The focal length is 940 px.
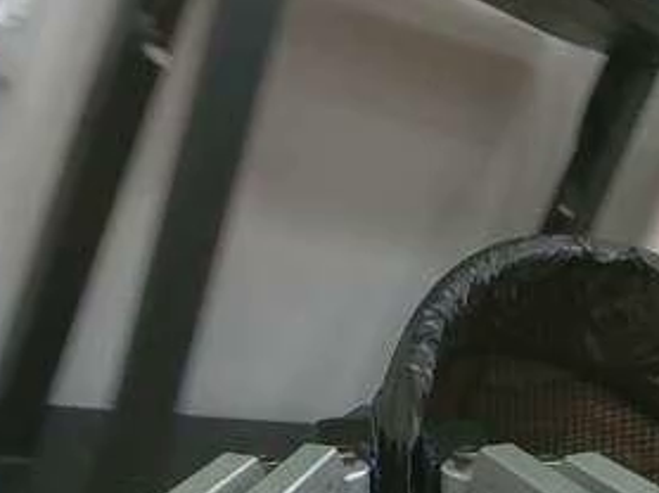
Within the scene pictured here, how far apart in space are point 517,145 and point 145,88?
1.697 feet

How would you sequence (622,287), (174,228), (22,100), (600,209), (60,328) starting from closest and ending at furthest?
(622,287) → (174,228) → (60,328) → (22,100) → (600,209)

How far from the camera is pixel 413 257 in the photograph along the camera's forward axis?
104.0cm

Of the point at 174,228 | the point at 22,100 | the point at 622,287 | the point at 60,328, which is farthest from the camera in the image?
the point at 22,100

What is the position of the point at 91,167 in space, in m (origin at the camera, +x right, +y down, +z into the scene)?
(-0.171, -0.058, 0.675)

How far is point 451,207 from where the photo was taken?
40.90 inches

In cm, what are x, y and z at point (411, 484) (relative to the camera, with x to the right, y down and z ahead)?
(1.7, 4.9, 19.5)

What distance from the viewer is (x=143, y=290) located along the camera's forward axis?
1.824 ft

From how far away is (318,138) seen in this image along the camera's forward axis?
3.025ft

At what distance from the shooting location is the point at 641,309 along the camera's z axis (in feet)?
0.967

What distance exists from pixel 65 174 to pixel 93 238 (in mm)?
51

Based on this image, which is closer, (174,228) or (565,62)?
(174,228)

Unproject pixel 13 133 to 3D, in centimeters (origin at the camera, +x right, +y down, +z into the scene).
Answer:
(-26.3, -9.4, 78.0)

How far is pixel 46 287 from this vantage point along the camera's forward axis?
2.278 feet

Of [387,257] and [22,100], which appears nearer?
[22,100]

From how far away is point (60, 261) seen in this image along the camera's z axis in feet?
2.267

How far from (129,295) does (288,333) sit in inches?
7.49

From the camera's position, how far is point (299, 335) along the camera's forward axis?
100.3cm

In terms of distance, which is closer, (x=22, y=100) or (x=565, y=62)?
(x=22, y=100)

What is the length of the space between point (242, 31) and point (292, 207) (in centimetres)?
39.9

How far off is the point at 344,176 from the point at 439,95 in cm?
13.4

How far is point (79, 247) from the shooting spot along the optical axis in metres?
0.693

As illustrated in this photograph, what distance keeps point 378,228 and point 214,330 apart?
0.205 meters
